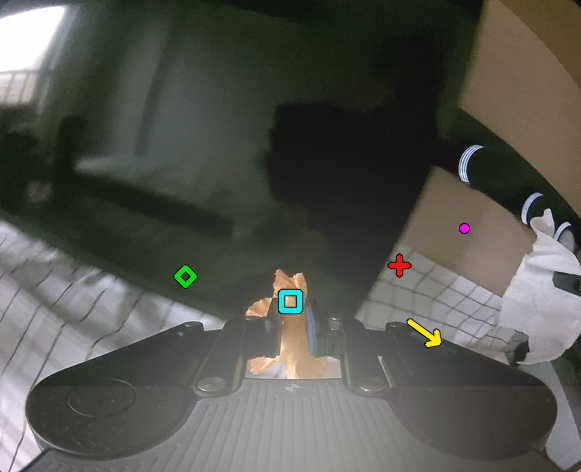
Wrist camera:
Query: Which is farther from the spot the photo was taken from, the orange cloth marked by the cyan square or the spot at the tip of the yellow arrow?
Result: the orange cloth marked by the cyan square
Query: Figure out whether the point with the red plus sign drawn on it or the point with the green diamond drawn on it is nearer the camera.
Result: the point with the green diamond drawn on it
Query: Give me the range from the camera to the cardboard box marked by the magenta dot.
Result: about 36.8 cm
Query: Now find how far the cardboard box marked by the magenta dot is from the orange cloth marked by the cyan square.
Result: about 36.6 cm
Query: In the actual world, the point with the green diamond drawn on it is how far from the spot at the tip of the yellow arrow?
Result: about 25.1 cm
